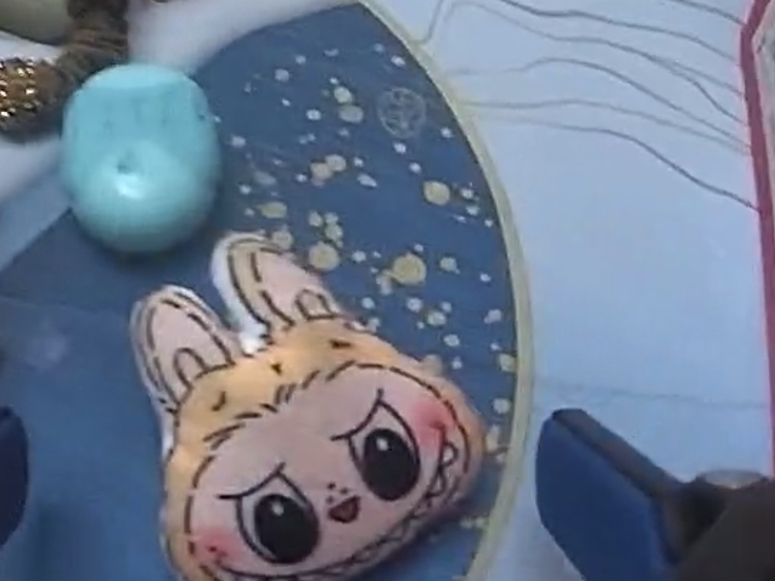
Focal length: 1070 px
> If this photo were cut into a left photo and a right photo, which one, right or left, would the light blue egg-shaped toy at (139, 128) mostly fit into?
left
> Which half of the picture (right or left) would you mask so that the light blue egg-shaped toy stays visible?
right
